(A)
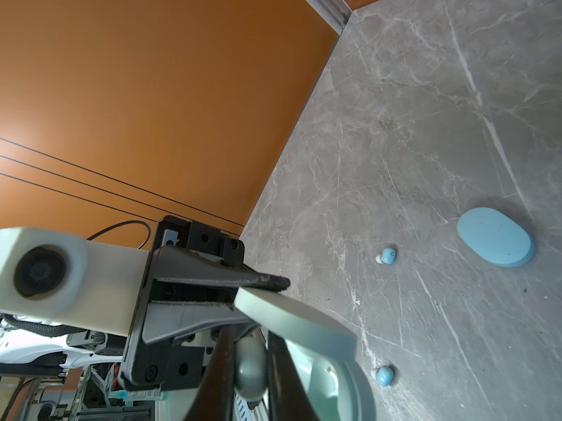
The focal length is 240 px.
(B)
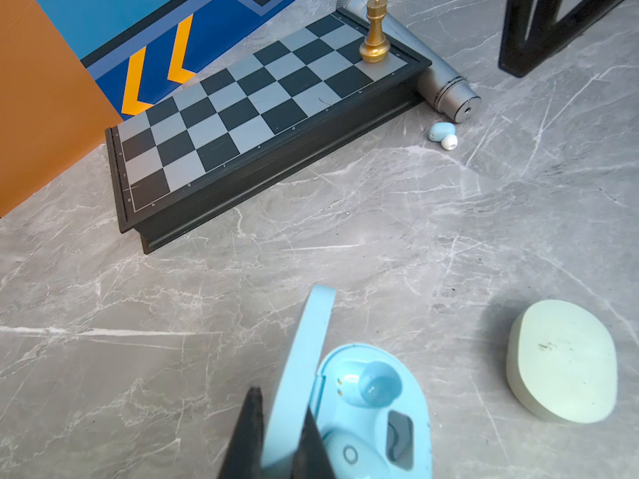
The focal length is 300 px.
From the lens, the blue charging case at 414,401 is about 112 mm away.
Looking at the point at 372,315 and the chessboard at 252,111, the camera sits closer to the point at 372,315.
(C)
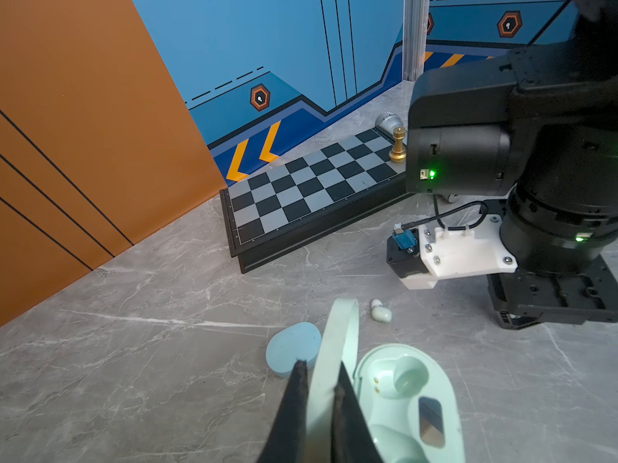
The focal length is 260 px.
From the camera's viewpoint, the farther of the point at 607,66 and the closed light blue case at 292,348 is the closed light blue case at 292,348.
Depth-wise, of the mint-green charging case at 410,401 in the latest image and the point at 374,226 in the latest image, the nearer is the mint-green charging case at 410,401 in the latest image.
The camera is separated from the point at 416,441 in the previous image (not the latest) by 103 mm.
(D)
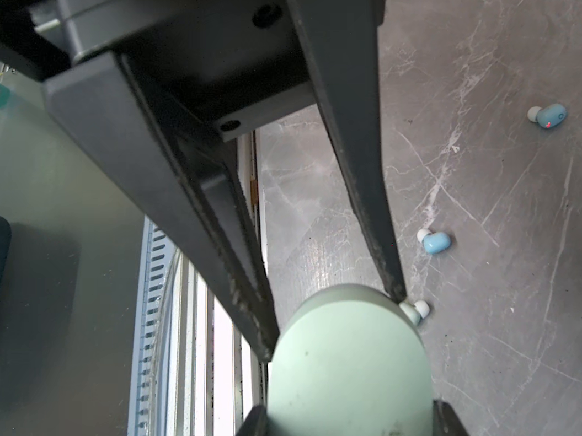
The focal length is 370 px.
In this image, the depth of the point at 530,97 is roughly 294 mm.
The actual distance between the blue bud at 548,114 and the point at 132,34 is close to 305 mm.
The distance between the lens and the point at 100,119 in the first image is 496 mm.
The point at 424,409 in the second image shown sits 112 mm from the camera.
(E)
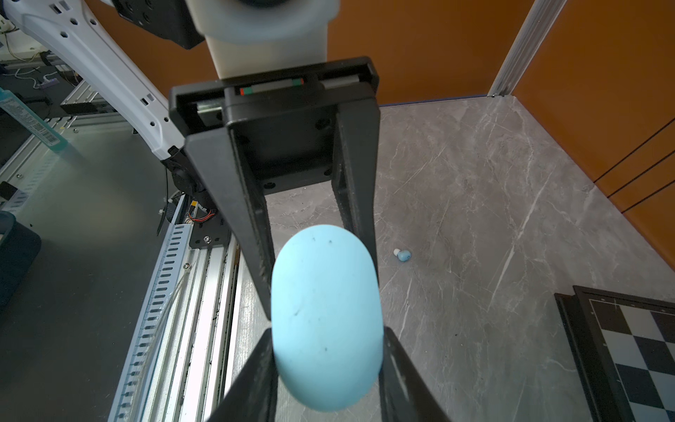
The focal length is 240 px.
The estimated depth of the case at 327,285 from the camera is 82 mm.
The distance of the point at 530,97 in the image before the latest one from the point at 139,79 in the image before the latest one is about 323 mm.
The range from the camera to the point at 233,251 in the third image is 354 mm.
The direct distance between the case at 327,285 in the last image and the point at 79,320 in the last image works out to 504 mm.
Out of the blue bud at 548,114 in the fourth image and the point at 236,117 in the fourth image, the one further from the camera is the blue bud at 548,114 in the fourth image.
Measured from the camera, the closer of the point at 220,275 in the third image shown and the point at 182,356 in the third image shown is the point at 182,356 in the third image shown.
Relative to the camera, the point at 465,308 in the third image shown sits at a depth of 275 mm.
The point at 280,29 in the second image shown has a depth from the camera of 445 mm.
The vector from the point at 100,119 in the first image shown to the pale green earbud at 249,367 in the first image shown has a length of 633 mm.
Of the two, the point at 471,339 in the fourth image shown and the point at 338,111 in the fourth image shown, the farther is the point at 471,339 in the fourth image shown.
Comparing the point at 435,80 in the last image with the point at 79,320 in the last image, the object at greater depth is the point at 435,80 in the last image.
